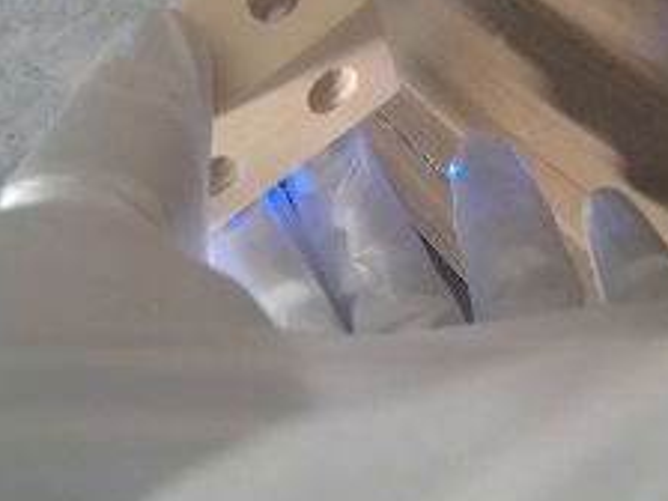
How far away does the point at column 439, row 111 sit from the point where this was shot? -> 34 centimetres.
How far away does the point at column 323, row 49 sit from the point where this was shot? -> 14 centimetres.
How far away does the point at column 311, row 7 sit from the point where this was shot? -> 14 centimetres.
